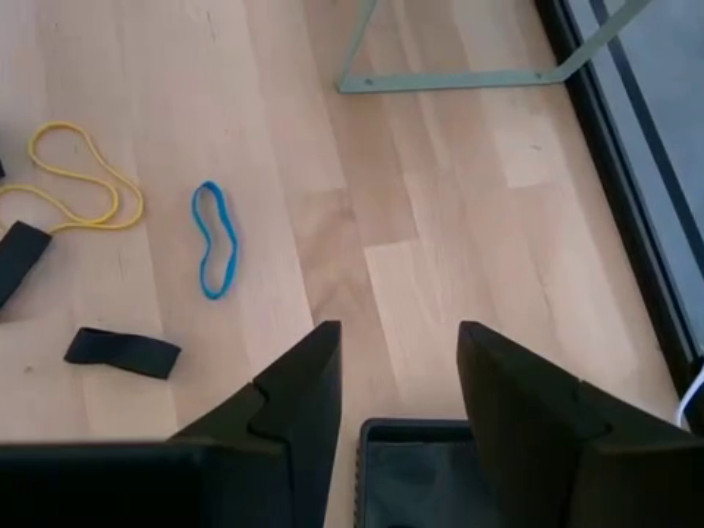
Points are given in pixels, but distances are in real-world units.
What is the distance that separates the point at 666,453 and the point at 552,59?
0.49 metres

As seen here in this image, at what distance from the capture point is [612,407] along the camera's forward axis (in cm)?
6.6

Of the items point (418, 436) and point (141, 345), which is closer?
point (141, 345)

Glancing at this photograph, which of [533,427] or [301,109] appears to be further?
[301,109]

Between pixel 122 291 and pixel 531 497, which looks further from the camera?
pixel 122 291

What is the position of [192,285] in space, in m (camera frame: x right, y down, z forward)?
(-0.102, 0.014, 0.307)

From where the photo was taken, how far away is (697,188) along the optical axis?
1664 mm

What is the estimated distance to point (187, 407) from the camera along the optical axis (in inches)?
11.33

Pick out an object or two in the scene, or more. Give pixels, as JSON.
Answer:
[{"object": "yellow band", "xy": [116, 175]}]

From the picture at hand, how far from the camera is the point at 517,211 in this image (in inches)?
15.44

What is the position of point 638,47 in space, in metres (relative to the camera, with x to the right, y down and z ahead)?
(1.101, -0.830, 1.786)

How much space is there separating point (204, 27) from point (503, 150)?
0.26 m

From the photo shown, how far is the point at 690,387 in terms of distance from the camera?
35.7 cm

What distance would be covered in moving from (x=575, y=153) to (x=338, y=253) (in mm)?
251

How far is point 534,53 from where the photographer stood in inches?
17.55

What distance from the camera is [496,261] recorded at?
0.38 meters

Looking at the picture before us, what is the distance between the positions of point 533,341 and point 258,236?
222mm

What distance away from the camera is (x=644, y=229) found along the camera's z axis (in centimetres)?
40.3
